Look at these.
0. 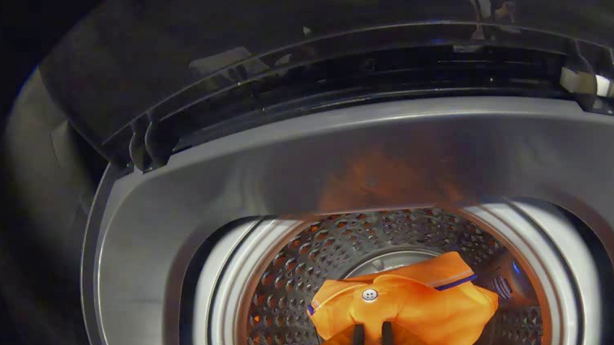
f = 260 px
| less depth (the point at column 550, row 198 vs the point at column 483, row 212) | point at column 550, row 198 |
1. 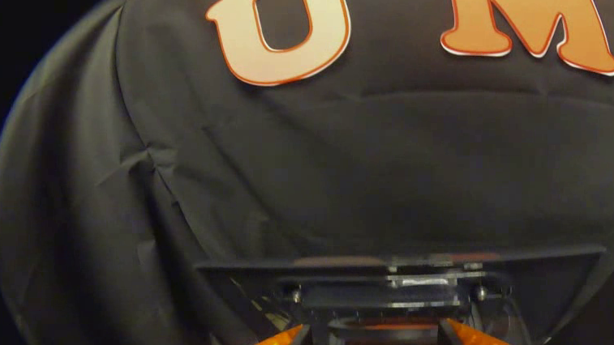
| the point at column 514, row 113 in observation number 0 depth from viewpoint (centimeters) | 6.1 |
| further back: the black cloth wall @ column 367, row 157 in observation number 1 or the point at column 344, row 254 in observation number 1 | point at column 344, row 254 in observation number 1 |
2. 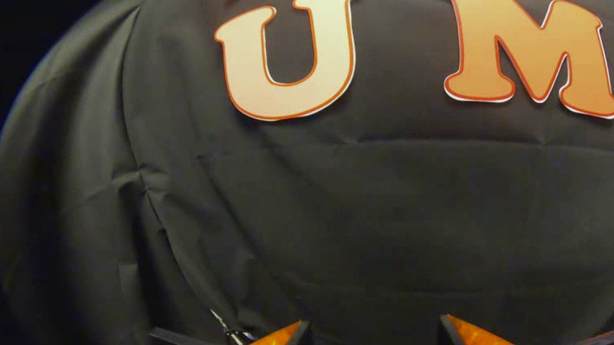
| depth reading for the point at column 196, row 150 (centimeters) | 55.5 |
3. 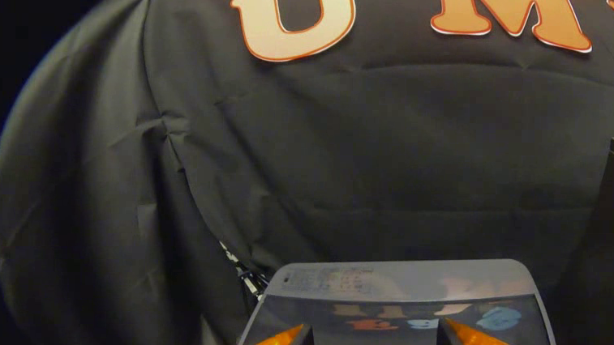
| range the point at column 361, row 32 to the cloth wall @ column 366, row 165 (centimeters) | 32.4 |
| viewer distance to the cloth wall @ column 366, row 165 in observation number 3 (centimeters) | 54.1 |
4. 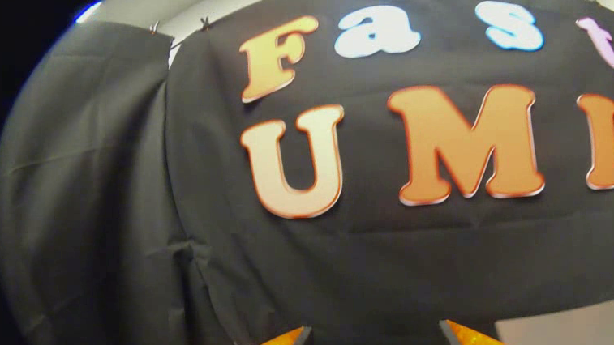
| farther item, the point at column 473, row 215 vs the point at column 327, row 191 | point at column 327, row 191 |
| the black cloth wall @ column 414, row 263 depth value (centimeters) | 54.7 |
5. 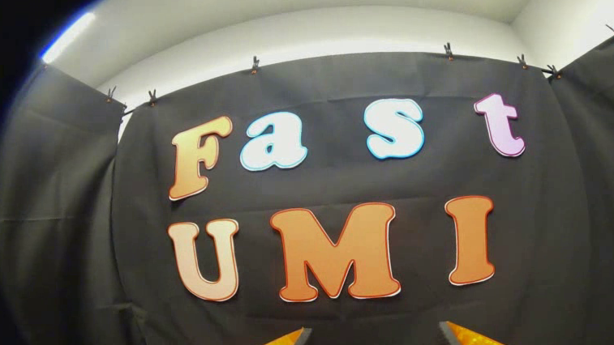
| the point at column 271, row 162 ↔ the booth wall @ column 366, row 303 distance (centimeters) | 57.5 |
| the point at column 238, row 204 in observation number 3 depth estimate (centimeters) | 69.1 |
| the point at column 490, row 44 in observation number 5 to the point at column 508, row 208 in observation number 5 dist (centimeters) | 109.8 |
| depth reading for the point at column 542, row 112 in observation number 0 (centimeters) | 5.7 |
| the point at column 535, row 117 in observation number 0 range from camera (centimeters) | 5.8 |
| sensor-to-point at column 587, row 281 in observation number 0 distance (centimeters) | 6.1 |
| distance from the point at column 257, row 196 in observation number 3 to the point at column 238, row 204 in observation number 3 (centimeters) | 6.2 |
